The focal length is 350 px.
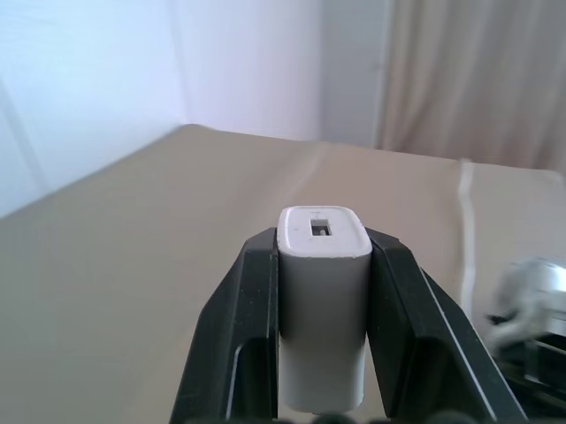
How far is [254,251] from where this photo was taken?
0.257 feet

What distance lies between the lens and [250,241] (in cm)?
8.4

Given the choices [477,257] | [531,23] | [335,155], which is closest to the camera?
[477,257]

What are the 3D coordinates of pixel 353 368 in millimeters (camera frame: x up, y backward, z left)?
(-38, -86, -17)

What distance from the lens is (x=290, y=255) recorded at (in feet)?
0.248

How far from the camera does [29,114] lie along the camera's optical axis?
0.525 m

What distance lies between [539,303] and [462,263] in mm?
144

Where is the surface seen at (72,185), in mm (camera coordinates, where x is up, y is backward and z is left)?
(51, -620, 376)

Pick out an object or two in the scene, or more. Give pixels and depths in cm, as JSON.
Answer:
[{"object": "charger", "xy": [324, 309], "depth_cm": 7.9}]

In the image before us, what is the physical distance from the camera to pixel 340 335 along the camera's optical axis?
0.268ft

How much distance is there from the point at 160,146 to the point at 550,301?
0.754 m

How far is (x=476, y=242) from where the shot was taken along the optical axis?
45.4cm

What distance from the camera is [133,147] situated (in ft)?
2.389

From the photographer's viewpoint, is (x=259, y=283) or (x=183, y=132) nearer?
(x=259, y=283)

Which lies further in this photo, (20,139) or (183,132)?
(183,132)

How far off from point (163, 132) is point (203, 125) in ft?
0.406

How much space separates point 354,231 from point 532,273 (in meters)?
0.301

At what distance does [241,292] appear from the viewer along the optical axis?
0.217 feet
